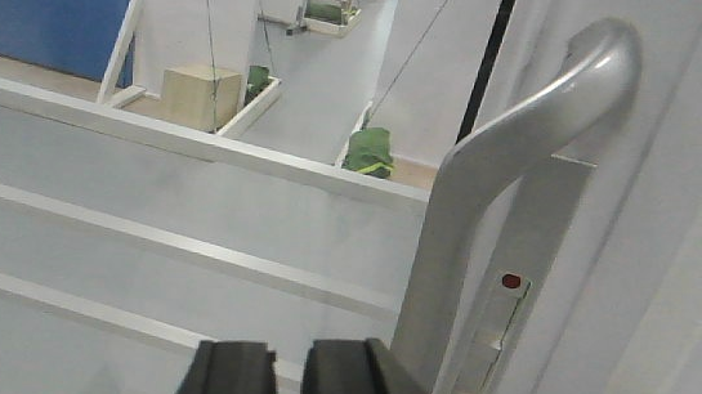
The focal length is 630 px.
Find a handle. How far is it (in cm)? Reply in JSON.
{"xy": [597, 83], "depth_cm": 24.5}
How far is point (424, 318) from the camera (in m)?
0.286
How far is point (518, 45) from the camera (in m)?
0.281
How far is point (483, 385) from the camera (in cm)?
35.2
